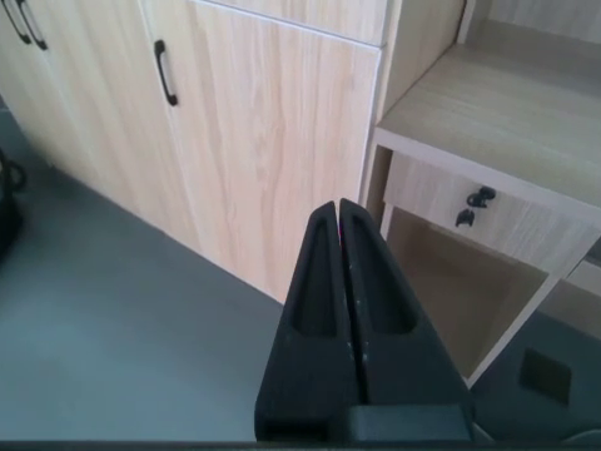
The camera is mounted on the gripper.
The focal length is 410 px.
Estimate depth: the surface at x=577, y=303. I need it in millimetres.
1094 millimetres.
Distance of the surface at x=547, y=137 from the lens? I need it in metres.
0.577 metres.
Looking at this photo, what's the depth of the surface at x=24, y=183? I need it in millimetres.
1361 millimetres.
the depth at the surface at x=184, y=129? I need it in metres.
0.816 metres.
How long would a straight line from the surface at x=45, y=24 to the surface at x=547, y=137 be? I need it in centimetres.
96.0 centimetres.
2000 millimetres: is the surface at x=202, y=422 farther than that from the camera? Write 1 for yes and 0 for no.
0
